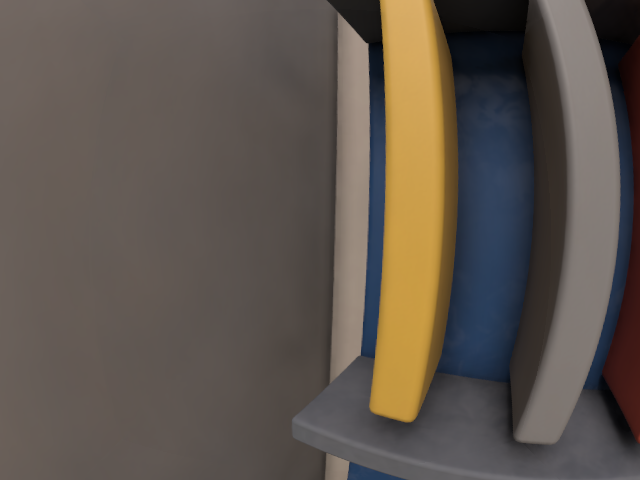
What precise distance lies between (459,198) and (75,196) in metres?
0.384

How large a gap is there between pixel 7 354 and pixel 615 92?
65.4 centimetres

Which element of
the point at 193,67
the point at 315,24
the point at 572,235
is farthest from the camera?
the point at 315,24

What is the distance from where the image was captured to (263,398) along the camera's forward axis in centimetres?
44.3

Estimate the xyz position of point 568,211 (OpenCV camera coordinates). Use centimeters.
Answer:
(15.9, -1.8, 14.0)

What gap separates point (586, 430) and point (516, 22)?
1.429ft

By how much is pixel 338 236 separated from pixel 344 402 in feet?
1.241

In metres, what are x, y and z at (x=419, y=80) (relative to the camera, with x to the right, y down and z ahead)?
(0.070, -0.113, 0.179)

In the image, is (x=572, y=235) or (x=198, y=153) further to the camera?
(x=198, y=153)

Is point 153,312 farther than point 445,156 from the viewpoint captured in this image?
Yes

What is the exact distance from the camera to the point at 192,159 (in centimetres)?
30.5

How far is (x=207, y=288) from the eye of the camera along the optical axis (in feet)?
1.114

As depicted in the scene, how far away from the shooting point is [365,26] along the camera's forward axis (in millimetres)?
286

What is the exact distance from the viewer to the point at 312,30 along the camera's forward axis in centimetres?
47.6

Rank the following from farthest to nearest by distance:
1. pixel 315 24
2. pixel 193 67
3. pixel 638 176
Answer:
pixel 315 24, pixel 193 67, pixel 638 176

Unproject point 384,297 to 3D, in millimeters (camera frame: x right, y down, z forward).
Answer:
(47, 42, 210)

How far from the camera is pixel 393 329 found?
20.7cm

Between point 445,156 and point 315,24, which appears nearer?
point 445,156

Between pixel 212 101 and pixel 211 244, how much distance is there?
6.94 inches

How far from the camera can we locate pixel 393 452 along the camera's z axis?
0.645ft

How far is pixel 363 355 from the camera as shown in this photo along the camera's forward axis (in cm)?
37.8

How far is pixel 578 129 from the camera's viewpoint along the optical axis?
0.416 feet

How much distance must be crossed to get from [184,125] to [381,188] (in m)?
0.242
